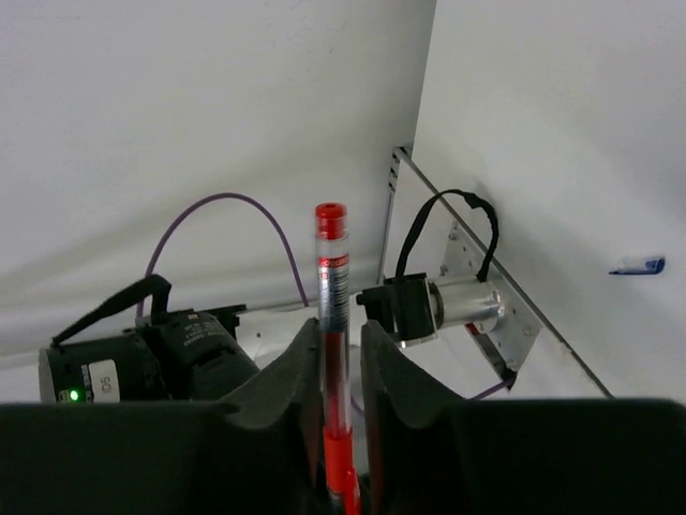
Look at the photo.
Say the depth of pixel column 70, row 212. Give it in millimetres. 686 millimetres
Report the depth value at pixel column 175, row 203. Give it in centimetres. 73.1 centimetres
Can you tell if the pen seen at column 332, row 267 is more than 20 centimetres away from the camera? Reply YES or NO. NO
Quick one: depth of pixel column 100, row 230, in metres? 0.722 metres
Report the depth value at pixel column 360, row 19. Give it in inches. 25.0 inches
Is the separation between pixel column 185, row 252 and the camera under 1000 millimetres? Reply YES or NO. YES
